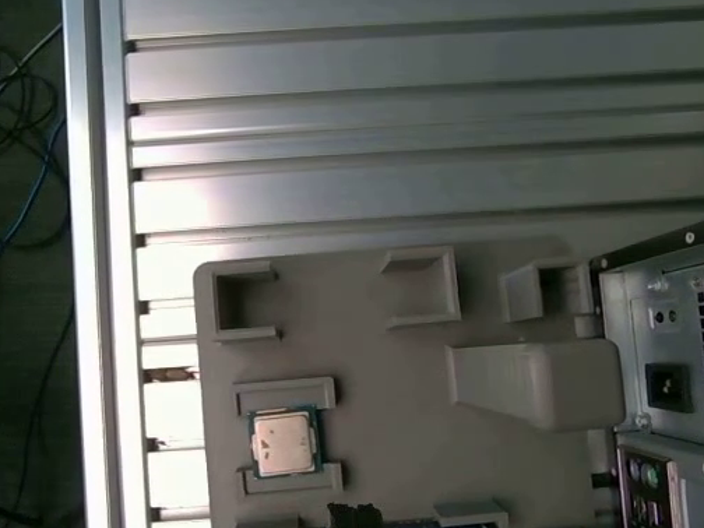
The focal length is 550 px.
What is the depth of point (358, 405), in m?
0.32
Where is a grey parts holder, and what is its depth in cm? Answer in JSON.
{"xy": [562, 387], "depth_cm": 17.7}
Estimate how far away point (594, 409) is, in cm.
17.7
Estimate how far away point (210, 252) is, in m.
0.33
